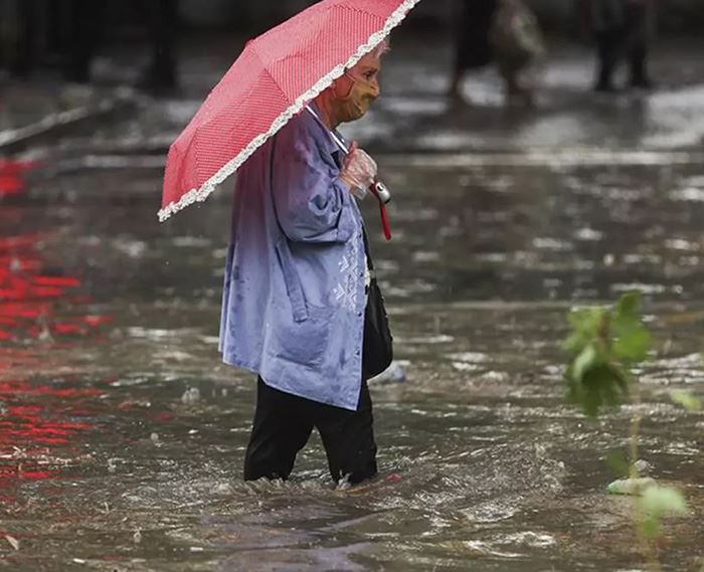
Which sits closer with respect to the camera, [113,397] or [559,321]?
[113,397]

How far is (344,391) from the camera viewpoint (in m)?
12.2

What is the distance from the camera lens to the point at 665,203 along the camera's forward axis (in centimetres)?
3256

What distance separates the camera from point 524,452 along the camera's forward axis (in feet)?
47.2

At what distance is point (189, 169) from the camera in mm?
12109

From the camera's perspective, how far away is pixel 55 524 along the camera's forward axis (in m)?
12.3

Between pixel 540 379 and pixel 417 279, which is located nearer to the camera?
pixel 540 379

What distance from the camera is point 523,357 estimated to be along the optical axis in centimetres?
1855

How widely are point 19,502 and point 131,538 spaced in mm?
1080

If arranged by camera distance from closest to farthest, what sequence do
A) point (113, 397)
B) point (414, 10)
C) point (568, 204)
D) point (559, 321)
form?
point (113, 397), point (559, 321), point (568, 204), point (414, 10)

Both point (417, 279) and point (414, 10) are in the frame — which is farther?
point (414, 10)

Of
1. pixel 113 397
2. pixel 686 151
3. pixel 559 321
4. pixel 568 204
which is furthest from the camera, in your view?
pixel 686 151

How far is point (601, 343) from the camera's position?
8234mm

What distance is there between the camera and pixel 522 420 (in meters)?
15.7

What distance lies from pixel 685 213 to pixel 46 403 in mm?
14989

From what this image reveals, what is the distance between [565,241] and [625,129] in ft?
67.4

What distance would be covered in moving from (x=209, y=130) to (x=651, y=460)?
2.80 m

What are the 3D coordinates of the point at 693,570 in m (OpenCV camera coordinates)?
(0.96, 0.80, 11.08)

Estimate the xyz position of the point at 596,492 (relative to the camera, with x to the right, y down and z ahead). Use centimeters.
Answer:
(82, 69, 1315)

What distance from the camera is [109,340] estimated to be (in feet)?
64.3

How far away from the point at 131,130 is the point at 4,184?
11.3m

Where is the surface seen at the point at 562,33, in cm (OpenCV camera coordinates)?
(400, -480, 7487)

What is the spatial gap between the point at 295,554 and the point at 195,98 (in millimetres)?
43141
